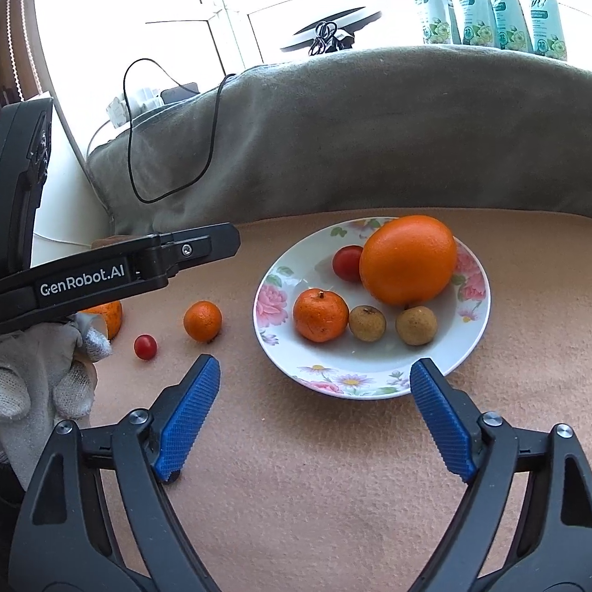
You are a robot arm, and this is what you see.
real distance the floral white plate at (472, 344) to the peach tablecloth at (357, 477) (centimetres) = 10.3
the small tangerine at (203, 321) to the cherry tomato at (146, 347) straight line (centimetres) = 7.7
object width the small tangerine at (203, 321) (centimetres) = 3.6
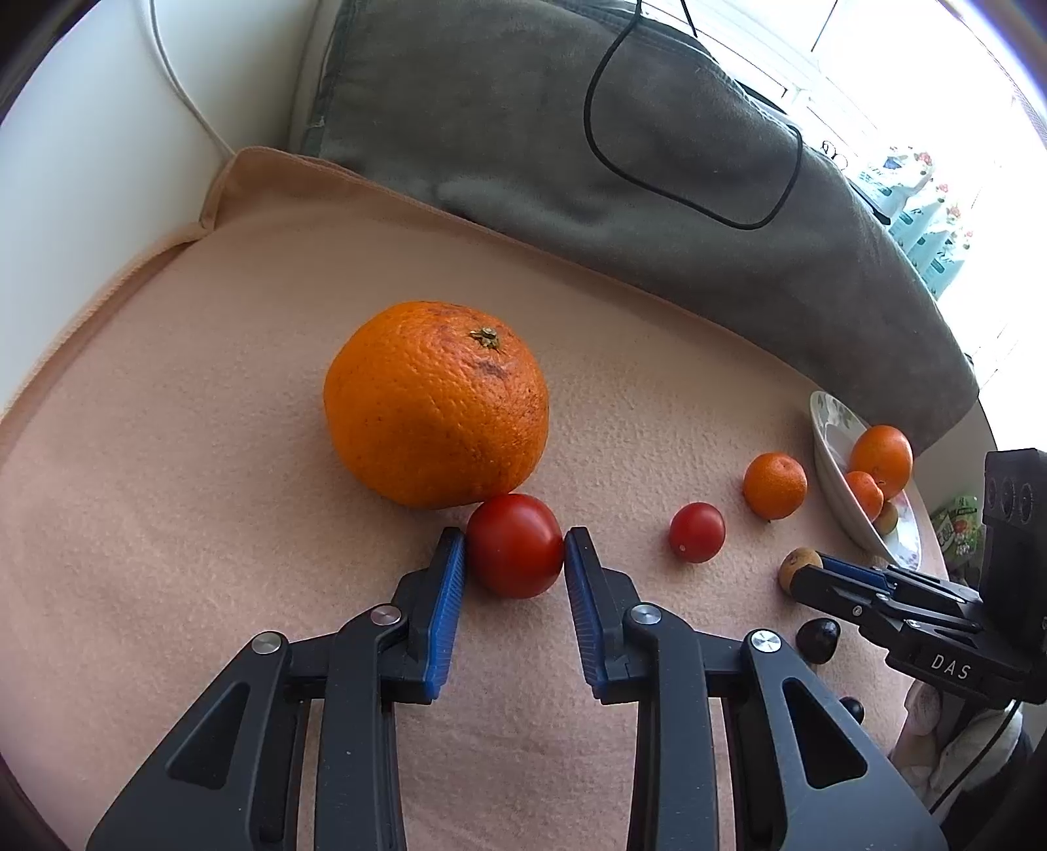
real distance the red tomato at (515, 545) to the grey cushion at (491, 120) (centimetres) = 25.7
object width the red tomato at (515, 545) (centimetres) = 2.8
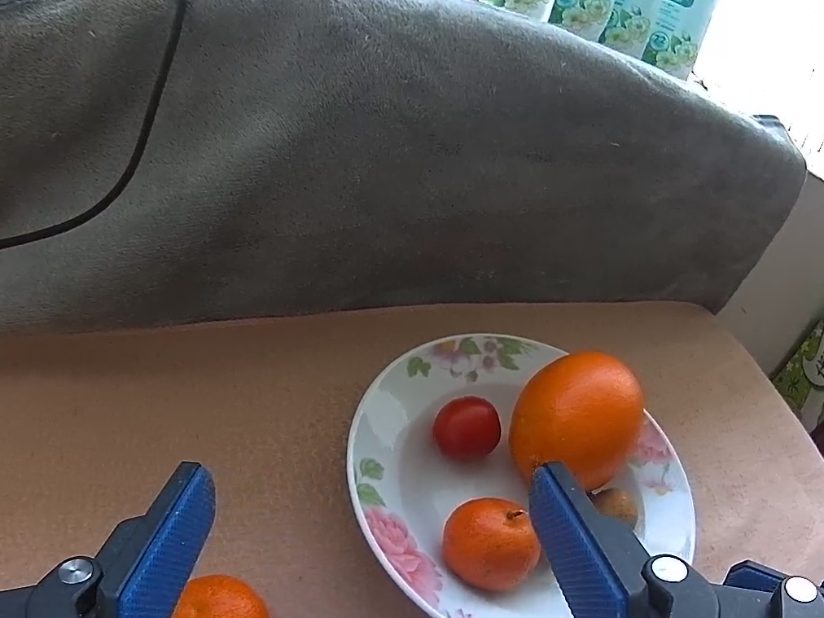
real distance the grey blanket at (301, 145) to the tomato at (468, 427) (centimetres) = 14.6
object width the tomato at (468, 427) (centimetres) = 3.4
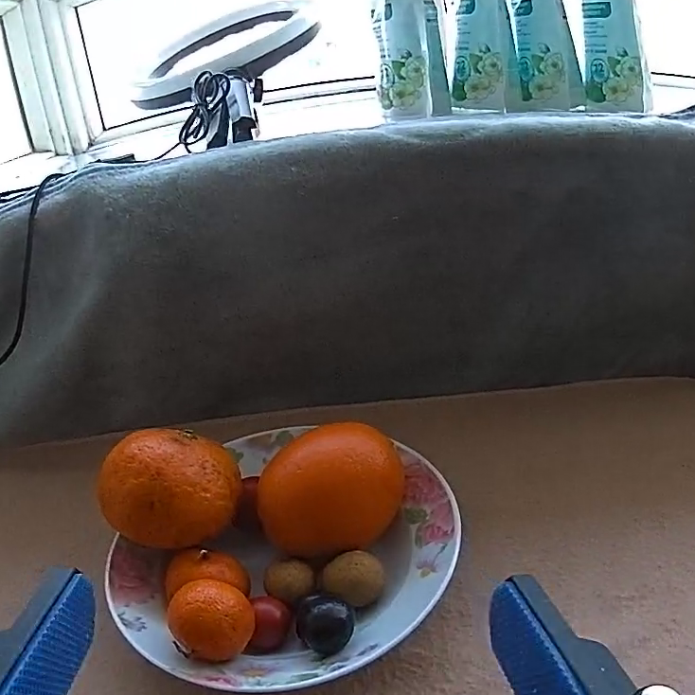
real distance the red cherry tomato at (271, 623) to the floral white plate at (438, 555) (centimetres) = 8.2
object width the dark plum at (325, 623) (centimetres) = 2.5
